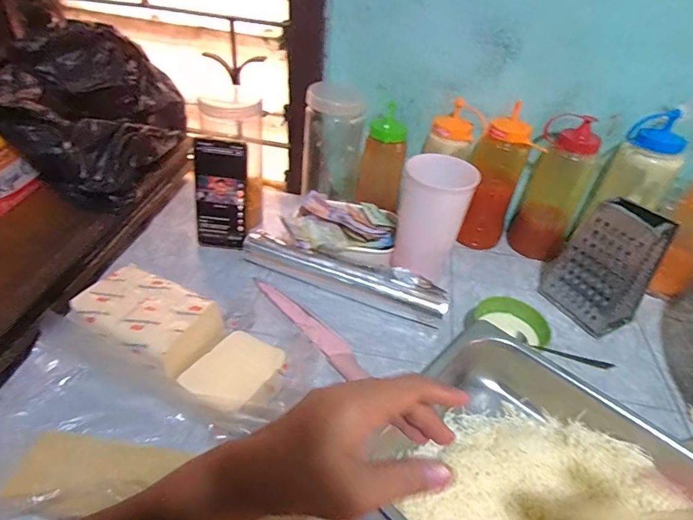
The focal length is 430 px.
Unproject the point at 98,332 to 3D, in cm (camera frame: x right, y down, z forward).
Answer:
(-26.6, 7.7, 45.5)

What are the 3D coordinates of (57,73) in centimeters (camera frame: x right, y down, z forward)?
(-40.8, -26.3, 59.9)

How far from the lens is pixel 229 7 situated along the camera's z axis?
0.715m

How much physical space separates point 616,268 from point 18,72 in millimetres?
814

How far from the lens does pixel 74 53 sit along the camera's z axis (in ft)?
1.969

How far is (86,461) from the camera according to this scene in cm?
40.4

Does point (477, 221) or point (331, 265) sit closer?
point (331, 265)

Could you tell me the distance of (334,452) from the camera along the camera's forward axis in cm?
22.8

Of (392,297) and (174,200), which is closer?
(392,297)

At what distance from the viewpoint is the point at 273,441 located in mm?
247

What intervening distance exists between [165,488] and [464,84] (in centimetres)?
63.8

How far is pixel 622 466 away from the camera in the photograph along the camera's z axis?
0.405m

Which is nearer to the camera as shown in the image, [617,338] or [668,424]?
[668,424]

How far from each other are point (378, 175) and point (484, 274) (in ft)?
0.791

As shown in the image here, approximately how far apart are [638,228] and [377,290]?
333 mm

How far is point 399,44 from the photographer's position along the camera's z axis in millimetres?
641

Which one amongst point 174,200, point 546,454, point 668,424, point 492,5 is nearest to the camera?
point 546,454

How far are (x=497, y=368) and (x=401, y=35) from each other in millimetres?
485

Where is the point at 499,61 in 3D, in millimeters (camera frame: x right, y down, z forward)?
(223, -290, 628)

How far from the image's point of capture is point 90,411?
0.444 m

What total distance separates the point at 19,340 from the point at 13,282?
0.073 metres

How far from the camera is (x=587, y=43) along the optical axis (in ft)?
1.942

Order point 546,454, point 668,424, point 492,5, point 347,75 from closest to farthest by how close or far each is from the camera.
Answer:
point 546,454 → point 668,424 → point 492,5 → point 347,75
